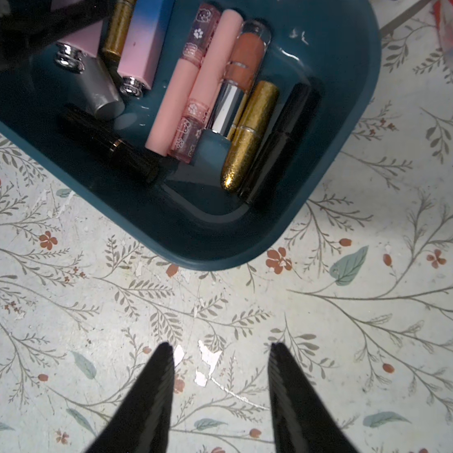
According to the camera on the gripper, do we move up or down to point at the gold lipstick near (249, 132)?
(a) up
(b) down
-> (a) up
Please say distance from gripper finger tip until the dark teal storage box near (192, 222).
(a) 20.3 cm
(b) 11.8 cm
(c) 6.8 cm
-> (b) 11.8 cm
How much left-right adjustment before the fingers are lined up with the gold lipstick near (249, 132)? Give it in centimeters.
-> 1.4 cm right
In the direction the gripper is pointing, how far off is the gold lipstick near (249, 132)?
(a) 42.5 cm
(b) 78.2 cm
(c) 23.1 cm
(d) 12.5 cm
-> (d) 12.5 cm
